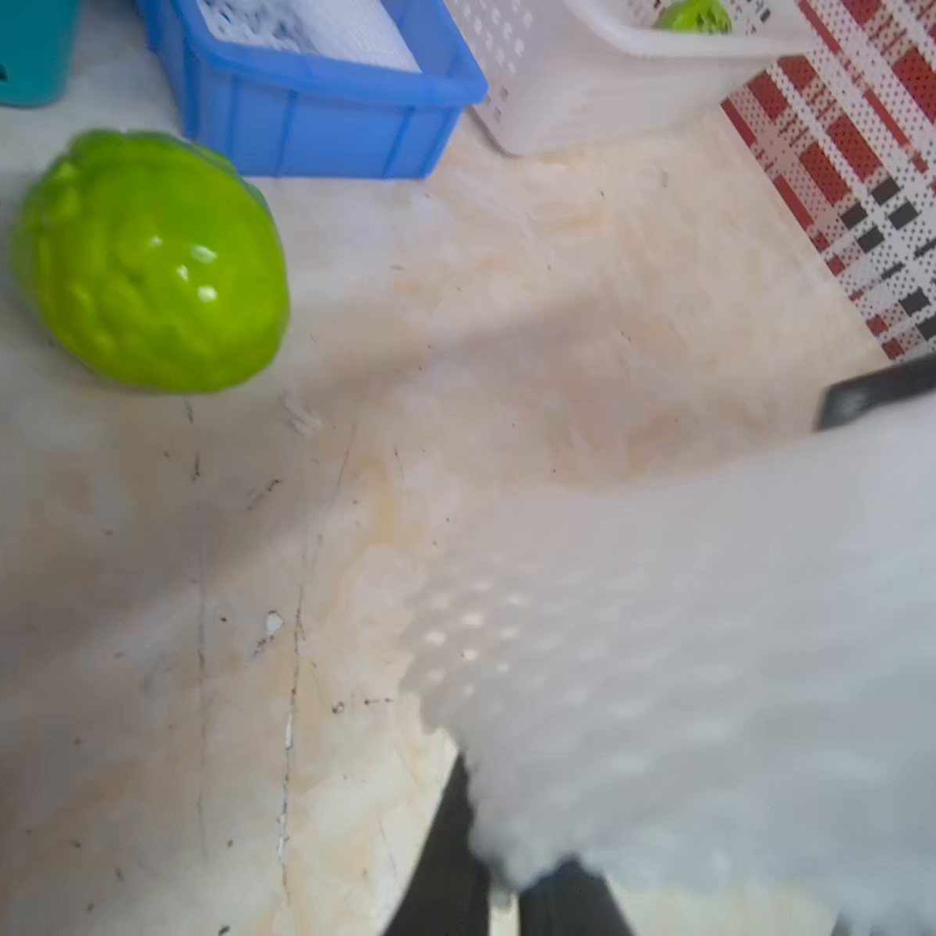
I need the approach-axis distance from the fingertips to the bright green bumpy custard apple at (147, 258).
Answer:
Roughly 0.088 m
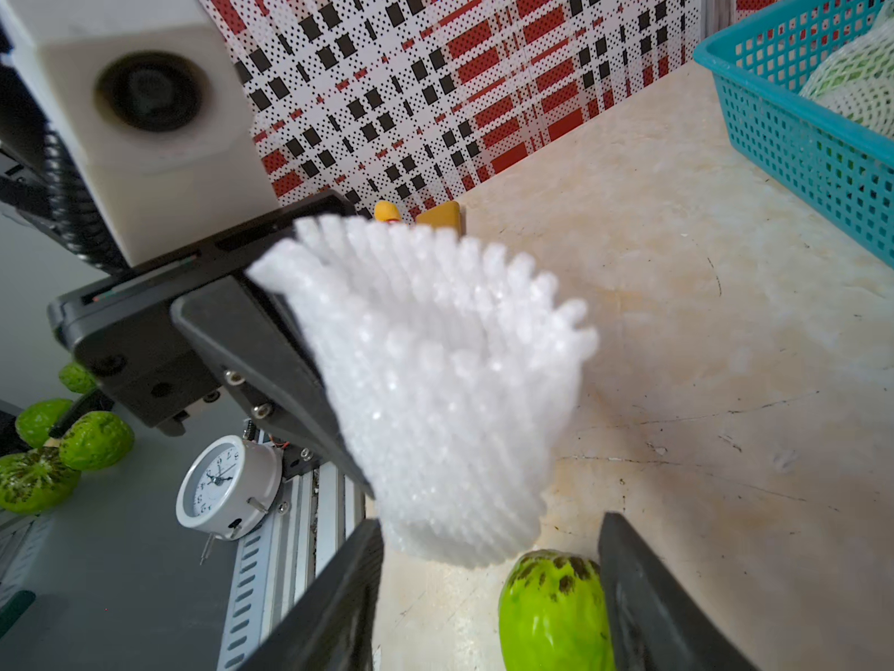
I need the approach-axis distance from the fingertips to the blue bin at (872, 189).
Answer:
Roughly 0.220 m
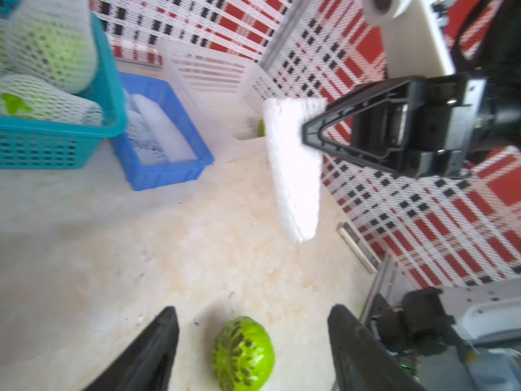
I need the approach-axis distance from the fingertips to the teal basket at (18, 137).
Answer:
Roughly 0.158 m
